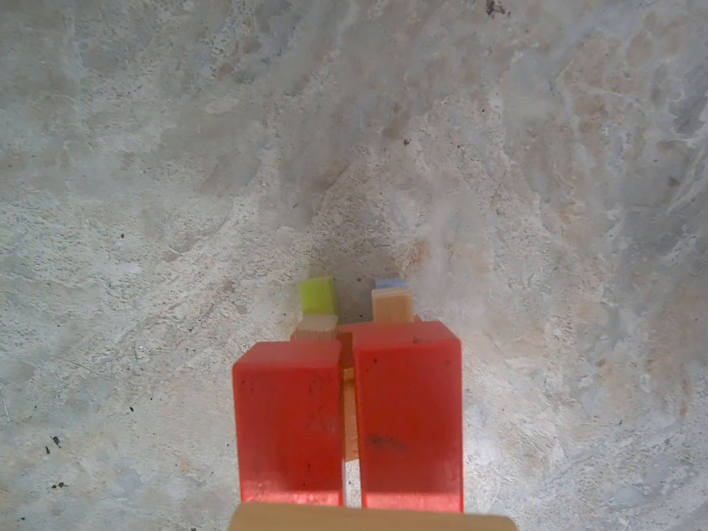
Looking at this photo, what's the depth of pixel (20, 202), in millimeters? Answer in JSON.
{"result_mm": 237}
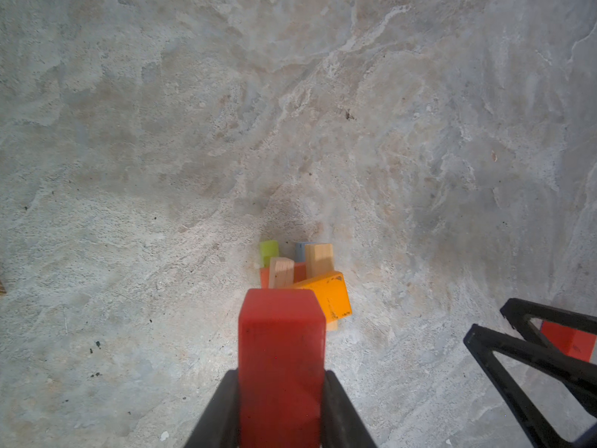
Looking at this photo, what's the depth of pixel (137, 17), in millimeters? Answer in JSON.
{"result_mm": 235}
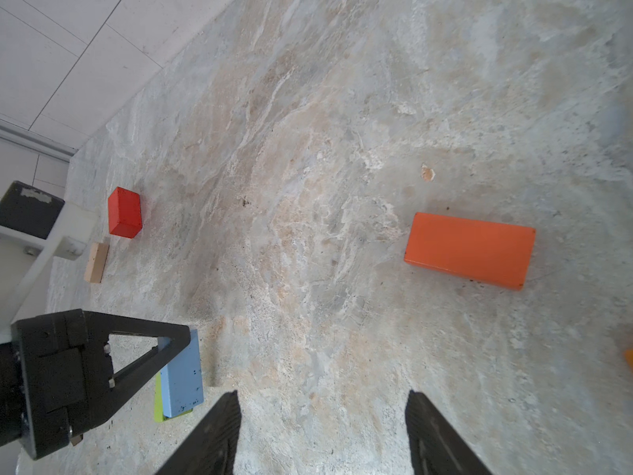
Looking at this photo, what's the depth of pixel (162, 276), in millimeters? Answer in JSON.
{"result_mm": 335}
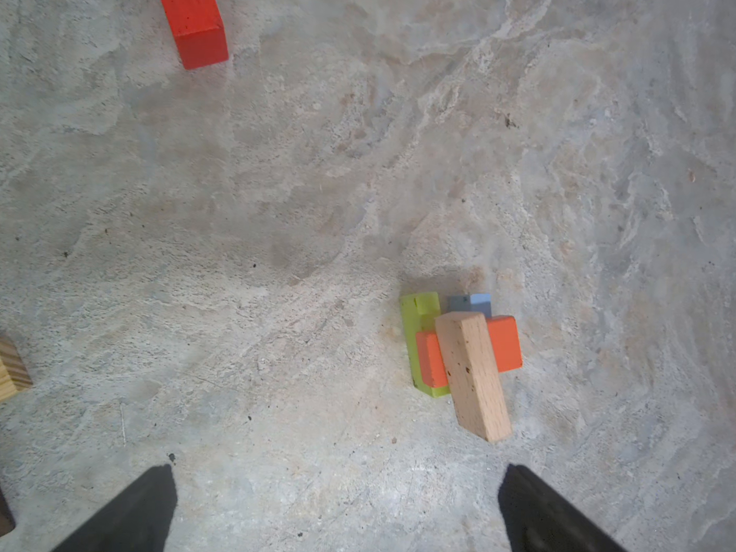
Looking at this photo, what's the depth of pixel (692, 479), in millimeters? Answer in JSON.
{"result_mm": 306}
